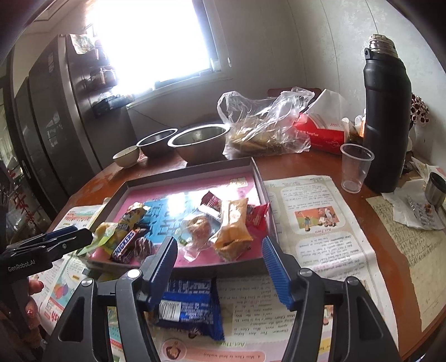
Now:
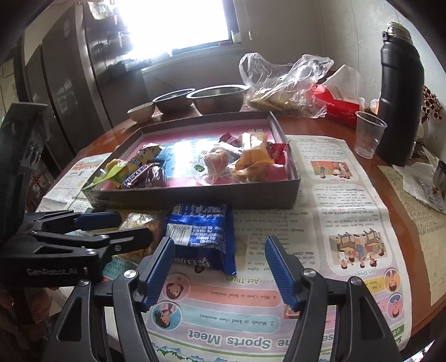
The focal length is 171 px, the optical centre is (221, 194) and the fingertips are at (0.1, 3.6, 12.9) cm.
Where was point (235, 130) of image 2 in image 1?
[217, 182]
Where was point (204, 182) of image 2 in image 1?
[189, 256]
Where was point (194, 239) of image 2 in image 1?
[183, 315]
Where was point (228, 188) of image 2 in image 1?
[211, 267]
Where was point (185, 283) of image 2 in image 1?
[182, 346]
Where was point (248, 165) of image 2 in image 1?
[227, 243]
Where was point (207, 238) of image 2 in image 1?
[195, 314]
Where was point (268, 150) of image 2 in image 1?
[249, 217]
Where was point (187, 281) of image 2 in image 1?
[183, 345]
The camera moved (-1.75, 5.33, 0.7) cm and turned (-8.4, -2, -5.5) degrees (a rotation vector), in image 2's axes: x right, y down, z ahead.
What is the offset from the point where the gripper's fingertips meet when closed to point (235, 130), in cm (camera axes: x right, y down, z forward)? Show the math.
In image 1: (217, 182)
Lens distortion: too large to triangulate
Depth by eye ≈ 32.0 cm
Right of the camera ≈ 2.7 cm
Down from the camera ≈ -12.6 cm
From the fingertips = (right, down, depth) - fingertips = (2.7, -12.6, 32.0) - (0.1, 3.6, 12.9) = (2.6, -16.2, 19.1) cm
Between the fingers? no
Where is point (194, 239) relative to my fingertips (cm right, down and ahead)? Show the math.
In image 1: (183, 315)
Lens distortion: too large to triangulate
Depth by eye ≈ 14.1 cm
Right of the camera = (x - centre x) × depth / focal length = (194 - 221) × 14.1 / 171 = -2.2 cm
Down from the camera = (y - centre y) × depth / focal length = (239 - 194) × 14.1 / 171 = 3.7 cm
From the fingertips = (right, down, depth) - fingertips = (-2.2, 3.7, 14.1) - (0.1, 3.6, 12.9) = (-2.3, 0.1, 1.2) cm
Between the fingers? maybe
